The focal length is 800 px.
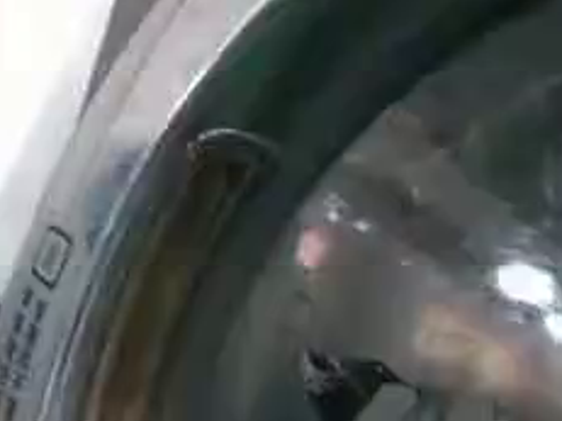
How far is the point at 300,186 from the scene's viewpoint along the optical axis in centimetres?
29.5

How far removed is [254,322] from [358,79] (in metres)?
0.099

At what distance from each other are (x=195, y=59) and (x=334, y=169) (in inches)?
2.61

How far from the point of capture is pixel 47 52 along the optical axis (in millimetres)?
1818

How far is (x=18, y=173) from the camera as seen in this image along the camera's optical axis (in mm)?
1799

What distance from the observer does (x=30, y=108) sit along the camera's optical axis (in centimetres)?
182.3

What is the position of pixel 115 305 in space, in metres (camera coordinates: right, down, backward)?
(-0.060, 0.034, -0.281)

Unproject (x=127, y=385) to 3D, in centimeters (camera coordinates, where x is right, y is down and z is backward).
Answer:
(-5.7, 6.5, -29.2)

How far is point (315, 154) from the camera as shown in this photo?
0.289 m

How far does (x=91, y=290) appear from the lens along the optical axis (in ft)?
0.914

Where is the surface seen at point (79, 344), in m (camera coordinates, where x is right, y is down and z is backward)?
(-0.073, 0.048, -0.280)

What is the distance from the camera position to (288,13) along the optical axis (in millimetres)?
255

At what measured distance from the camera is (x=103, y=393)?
0.941ft

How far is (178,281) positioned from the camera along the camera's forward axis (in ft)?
0.951

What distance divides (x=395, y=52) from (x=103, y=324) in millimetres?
137

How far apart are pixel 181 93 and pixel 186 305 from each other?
3.15 inches
